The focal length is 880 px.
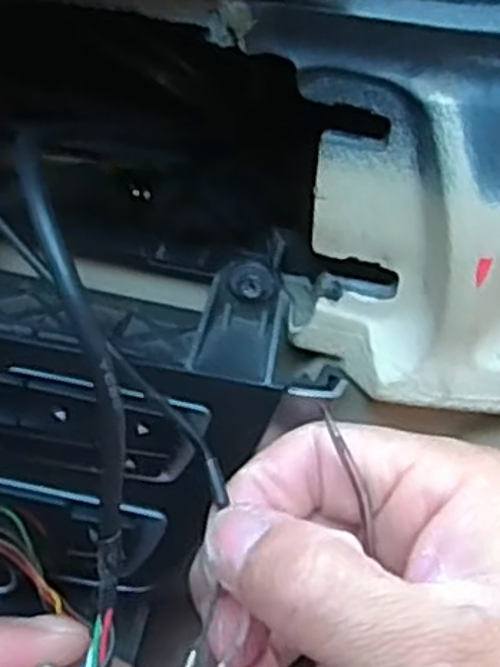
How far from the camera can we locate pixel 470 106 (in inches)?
7.45

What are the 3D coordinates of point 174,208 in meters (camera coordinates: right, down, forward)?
(-0.023, -0.038, 0.269)

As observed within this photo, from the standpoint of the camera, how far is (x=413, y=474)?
0.198 m

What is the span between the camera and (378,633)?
16.8 cm

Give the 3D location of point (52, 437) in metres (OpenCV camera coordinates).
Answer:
(-0.053, 0.028, 0.238)

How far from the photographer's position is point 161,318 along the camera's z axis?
0.241 m

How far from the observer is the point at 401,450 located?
20.2 centimetres

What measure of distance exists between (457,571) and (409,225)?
79 millimetres

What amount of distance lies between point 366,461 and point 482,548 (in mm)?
32

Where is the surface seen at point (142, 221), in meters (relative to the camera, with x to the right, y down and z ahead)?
(-0.032, -0.034, 0.265)

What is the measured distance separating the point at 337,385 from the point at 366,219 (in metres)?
0.045

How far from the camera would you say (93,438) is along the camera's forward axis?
0.239m

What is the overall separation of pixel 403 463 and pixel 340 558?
3.4 cm

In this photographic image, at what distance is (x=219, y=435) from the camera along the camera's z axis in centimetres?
23.3

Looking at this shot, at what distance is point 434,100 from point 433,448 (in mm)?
77

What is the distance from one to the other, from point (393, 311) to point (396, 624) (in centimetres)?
8.1

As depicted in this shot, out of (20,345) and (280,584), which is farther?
(20,345)

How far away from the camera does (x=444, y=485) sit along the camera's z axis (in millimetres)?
194

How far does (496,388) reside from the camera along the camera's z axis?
0.220 meters
